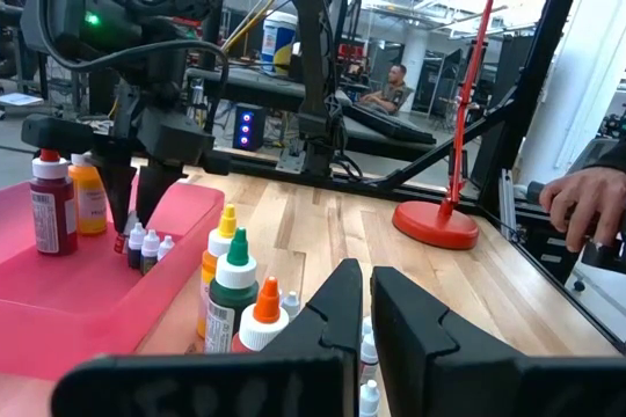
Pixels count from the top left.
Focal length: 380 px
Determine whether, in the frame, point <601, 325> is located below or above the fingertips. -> below
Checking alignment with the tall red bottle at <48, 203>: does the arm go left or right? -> left
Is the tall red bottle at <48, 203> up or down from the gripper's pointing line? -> down
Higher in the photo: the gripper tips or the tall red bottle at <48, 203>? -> the tall red bottle at <48, 203>
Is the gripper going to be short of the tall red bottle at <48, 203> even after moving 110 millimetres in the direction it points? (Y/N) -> Y
